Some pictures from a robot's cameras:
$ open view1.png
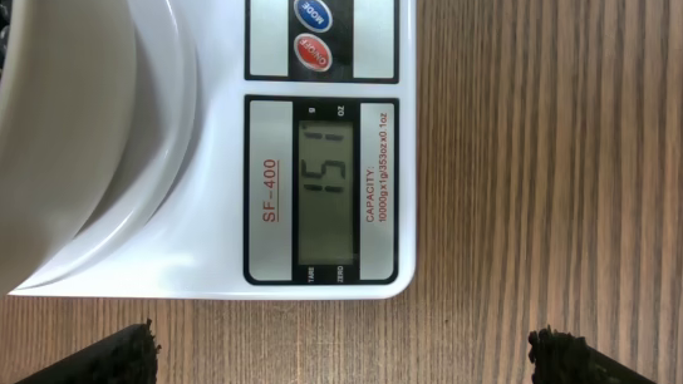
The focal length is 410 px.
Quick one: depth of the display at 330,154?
148 millimetres
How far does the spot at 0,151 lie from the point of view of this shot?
71 millimetres
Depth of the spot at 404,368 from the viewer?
162 millimetres
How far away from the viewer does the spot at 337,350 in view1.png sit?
164 millimetres
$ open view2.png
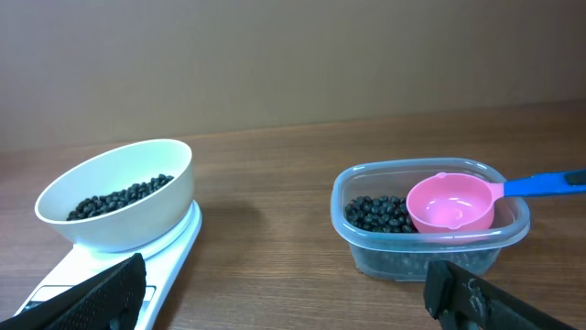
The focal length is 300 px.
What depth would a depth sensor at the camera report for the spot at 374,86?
574 millimetres
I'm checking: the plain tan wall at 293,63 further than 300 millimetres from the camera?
yes
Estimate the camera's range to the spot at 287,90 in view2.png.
601 millimetres
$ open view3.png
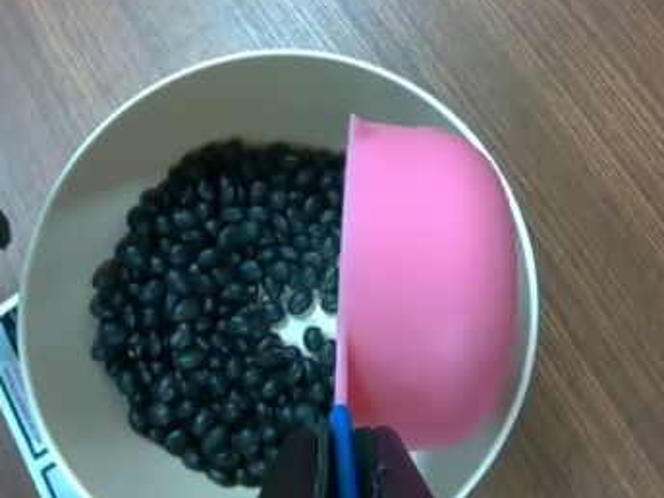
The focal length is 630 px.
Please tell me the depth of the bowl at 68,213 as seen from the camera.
222 millimetres
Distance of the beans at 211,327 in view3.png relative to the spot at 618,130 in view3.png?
207 millimetres
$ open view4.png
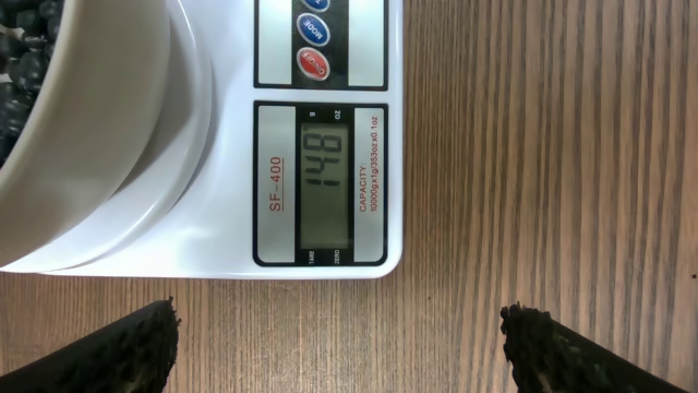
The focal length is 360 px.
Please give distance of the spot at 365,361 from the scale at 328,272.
53 millimetres
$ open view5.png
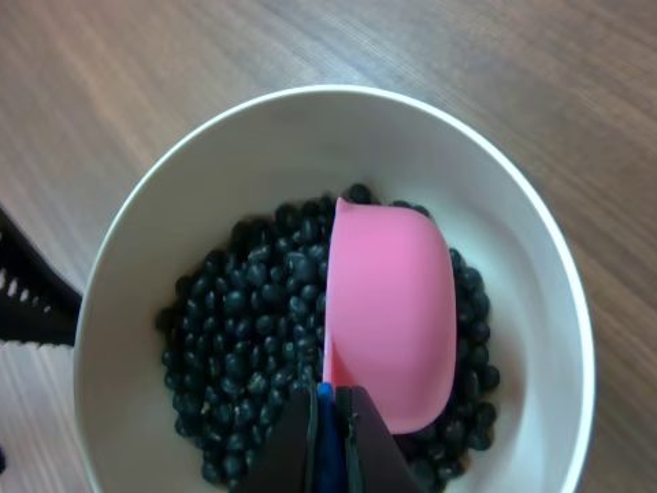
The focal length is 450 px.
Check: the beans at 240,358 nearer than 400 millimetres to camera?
yes
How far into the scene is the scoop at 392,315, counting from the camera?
125 millimetres
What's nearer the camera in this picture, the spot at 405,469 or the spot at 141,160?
the spot at 405,469
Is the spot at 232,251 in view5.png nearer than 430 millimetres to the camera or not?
yes
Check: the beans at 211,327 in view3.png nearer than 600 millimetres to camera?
yes
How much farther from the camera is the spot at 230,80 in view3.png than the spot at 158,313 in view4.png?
134 millimetres
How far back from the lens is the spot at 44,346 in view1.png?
174 millimetres
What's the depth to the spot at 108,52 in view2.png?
608 millimetres
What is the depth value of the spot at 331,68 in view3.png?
210 millimetres
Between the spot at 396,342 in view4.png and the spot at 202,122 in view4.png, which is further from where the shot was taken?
the spot at 396,342 in view4.png
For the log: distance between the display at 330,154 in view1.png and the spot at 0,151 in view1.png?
95 millimetres
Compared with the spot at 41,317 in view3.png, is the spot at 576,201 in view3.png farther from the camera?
yes
